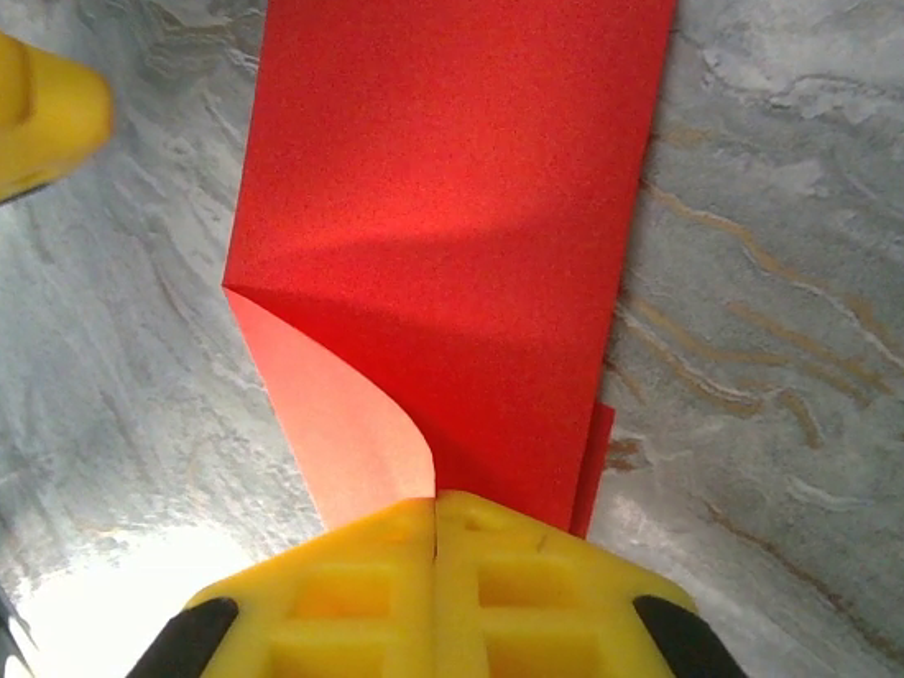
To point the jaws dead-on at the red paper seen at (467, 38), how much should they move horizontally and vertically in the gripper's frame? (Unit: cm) 0.7 cm right and 6.2 cm up
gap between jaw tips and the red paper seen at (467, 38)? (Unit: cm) 8.8 cm
